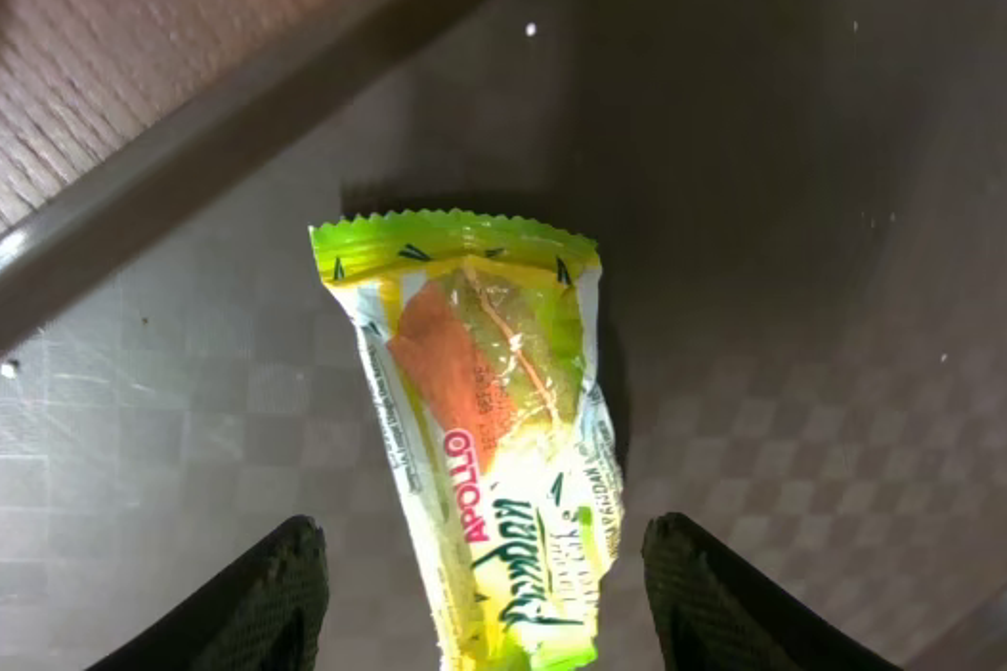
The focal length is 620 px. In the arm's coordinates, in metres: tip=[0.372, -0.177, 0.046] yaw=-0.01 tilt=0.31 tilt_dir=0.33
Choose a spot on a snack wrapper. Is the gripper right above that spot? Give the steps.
Snack wrapper: at (465, 287)
Where the gripper would land: (428, 439)
Gap right in the image ≈ 0.008 m
Gap up in the image ≈ 0.031 m
Image right, in the arm's axes = (cos(yaw), sin(yaw)) = (cos(-0.01), sin(-0.01)) = (1.000, -0.010)
Image up, in the arm's axes = (-sin(yaw), cos(yaw)) = (0.010, 1.000)
Move = gap right * image right + gap up * image up = 0.008 * (1.000, -0.010) + 0.031 * (0.010, 1.000) = (0.008, 0.031) m
Goal = tip + move = (0.372, -0.177) + (0.008, 0.031) = (0.380, -0.146) m
Length of the move = sqrt(0.008^2 + 0.031^2) = 0.032 m
Lined up (within 0.02 m)? 0.032 >= 0.02, so no
